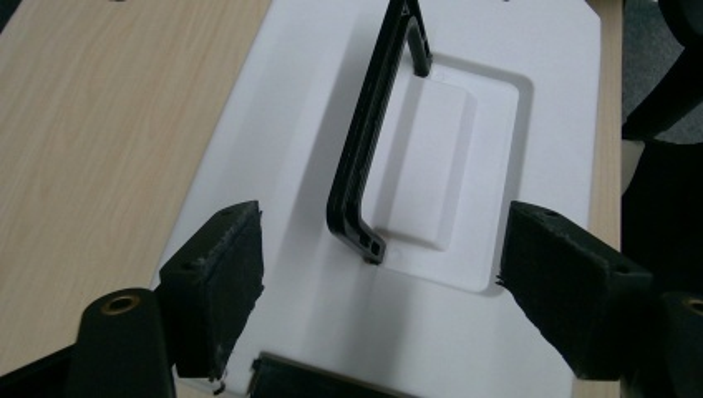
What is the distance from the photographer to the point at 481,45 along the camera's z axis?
18.7cm

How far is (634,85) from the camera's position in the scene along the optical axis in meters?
1.087

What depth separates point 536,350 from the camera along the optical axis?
0.458 ft

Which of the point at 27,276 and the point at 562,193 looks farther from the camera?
the point at 27,276

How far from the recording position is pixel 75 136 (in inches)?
12.75

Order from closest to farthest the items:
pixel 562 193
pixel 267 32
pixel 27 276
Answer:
pixel 562 193
pixel 267 32
pixel 27 276

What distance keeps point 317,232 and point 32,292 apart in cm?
27.9

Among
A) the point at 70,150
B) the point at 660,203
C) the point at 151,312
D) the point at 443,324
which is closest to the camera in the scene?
the point at 151,312

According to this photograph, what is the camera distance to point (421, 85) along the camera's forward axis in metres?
0.179

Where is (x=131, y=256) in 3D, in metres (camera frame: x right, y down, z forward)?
(-0.180, 0.047, 0.293)

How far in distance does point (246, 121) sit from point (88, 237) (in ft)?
0.728

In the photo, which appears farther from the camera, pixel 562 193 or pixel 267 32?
pixel 267 32

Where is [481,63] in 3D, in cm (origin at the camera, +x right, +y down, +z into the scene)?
(6.7, -7.0, 18.4)

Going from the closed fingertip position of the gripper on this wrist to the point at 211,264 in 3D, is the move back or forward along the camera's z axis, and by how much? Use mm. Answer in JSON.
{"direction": "back", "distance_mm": 42}

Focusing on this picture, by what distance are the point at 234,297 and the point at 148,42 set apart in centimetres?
37.3

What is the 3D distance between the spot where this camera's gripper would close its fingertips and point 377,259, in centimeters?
3.9

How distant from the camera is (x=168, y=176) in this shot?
31.5cm

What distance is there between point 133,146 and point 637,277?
0.363 m

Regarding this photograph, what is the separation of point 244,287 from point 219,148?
9.9 cm

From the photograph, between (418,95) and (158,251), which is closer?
(418,95)

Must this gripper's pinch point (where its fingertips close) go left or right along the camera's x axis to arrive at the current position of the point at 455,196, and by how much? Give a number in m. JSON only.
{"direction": "right", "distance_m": 0.038}

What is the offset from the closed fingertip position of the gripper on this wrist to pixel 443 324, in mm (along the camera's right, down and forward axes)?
(27, 42, 28)

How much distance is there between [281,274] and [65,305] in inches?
9.62

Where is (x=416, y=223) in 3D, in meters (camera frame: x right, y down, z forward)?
(0.029, 0.010, 0.158)

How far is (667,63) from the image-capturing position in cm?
111.2

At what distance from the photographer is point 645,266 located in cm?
34.8

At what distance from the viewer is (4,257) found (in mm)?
291
